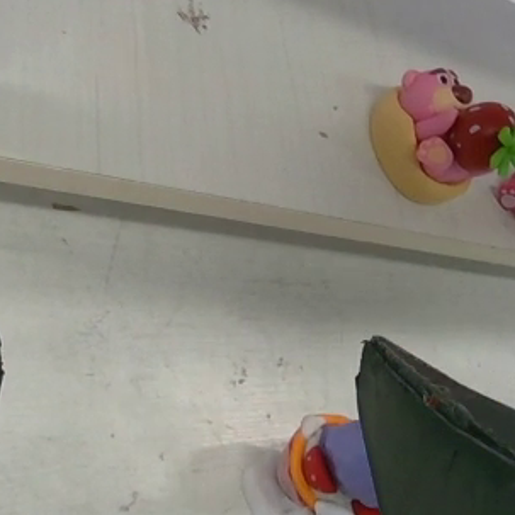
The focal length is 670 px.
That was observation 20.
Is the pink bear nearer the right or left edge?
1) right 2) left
1) right
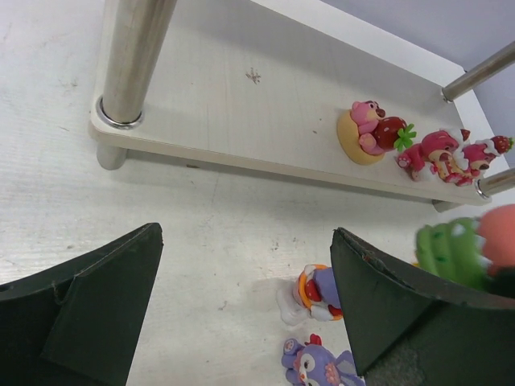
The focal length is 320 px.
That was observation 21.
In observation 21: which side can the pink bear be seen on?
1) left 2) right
2) right
